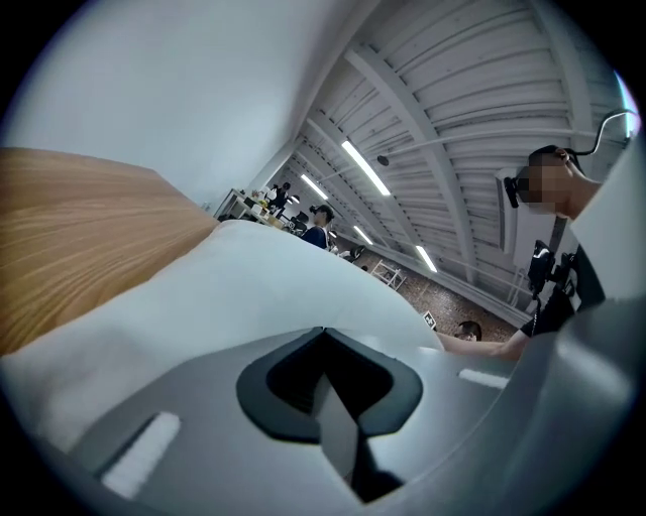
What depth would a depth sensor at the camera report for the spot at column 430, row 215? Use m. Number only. 2.96
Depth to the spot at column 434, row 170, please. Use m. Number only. 1.62
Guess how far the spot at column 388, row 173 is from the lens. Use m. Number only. 2.85
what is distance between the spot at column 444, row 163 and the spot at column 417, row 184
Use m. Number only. 1.03
